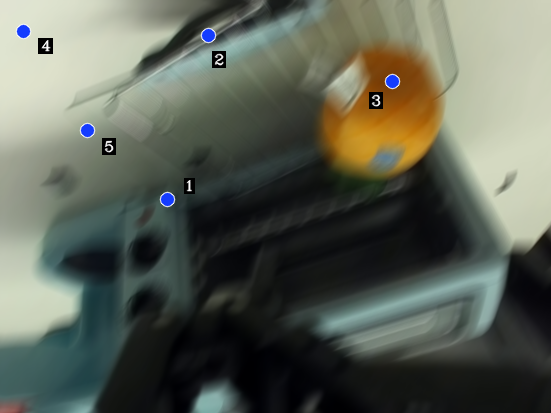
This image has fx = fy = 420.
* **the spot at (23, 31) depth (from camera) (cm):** 30.3
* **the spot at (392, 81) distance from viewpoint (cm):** 25.5
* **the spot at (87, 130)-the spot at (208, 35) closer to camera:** spot at (208, 35)
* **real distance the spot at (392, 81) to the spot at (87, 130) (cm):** 27.1
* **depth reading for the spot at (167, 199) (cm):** 42.4
